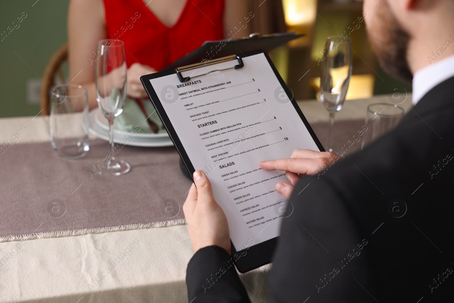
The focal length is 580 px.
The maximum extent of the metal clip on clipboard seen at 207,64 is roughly 9.6cm.
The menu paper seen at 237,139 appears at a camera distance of 80.0cm.
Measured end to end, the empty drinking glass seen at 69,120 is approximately 13.0cm.
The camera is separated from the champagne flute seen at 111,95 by 93.5cm.
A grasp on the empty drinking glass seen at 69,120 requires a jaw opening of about 6.5cm.
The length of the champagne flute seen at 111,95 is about 21.9cm.
